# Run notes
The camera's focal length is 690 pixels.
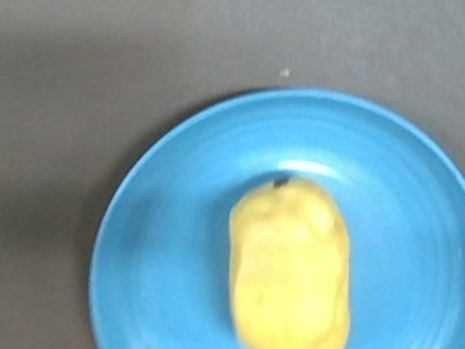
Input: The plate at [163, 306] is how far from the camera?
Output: 35.0 centimetres
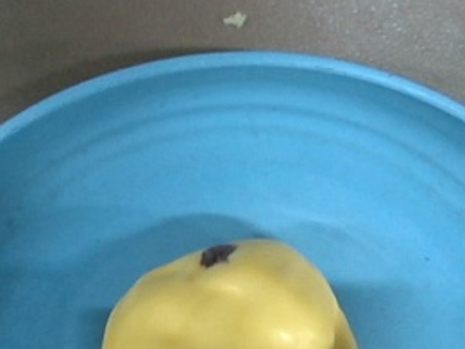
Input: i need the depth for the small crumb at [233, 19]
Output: 16.5 centimetres
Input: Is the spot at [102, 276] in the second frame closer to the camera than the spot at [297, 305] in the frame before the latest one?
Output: yes
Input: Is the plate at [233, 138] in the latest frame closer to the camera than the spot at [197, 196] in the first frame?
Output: yes
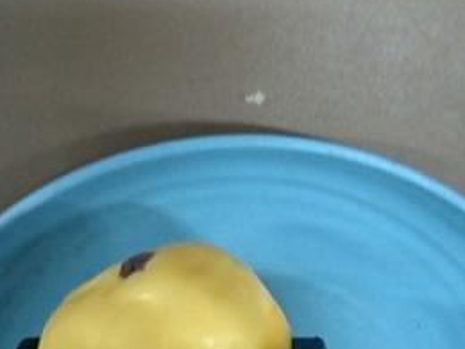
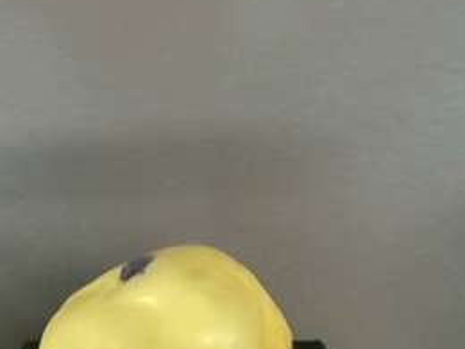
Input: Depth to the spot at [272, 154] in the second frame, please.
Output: 16.5 centimetres
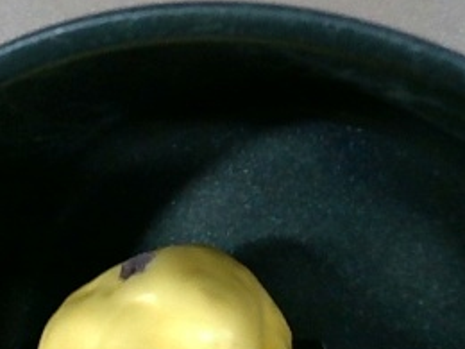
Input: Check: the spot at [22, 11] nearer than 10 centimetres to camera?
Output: no
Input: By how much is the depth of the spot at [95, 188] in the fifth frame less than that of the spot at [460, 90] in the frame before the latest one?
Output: 12.0 centimetres
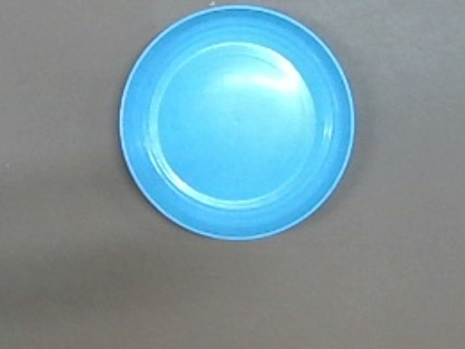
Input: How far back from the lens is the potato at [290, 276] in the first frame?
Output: 30.9 centimetres
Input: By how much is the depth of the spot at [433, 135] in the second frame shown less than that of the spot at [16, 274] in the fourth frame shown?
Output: 16.5 centimetres
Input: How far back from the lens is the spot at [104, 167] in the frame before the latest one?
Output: 17.4 centimetres
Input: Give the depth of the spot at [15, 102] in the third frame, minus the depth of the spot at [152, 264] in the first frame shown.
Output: -16.3 centimetres
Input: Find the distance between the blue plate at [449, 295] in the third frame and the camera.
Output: 18.5 centimetres
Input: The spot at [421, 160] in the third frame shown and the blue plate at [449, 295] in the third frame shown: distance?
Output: 3.6 centimetres
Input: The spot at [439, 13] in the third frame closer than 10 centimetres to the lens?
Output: no
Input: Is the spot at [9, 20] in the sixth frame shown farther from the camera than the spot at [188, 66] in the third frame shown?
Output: yes
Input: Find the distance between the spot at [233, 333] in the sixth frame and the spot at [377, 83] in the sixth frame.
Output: 25.2 centimetres
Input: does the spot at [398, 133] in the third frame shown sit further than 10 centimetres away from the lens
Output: yes
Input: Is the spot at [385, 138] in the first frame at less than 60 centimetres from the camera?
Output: yes
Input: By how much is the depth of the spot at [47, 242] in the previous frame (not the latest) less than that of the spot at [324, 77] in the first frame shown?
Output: 16.9 centimetres
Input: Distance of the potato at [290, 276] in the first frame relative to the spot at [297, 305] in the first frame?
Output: 1.3 centimetres
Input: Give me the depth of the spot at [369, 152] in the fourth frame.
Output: 30.2 centimetres
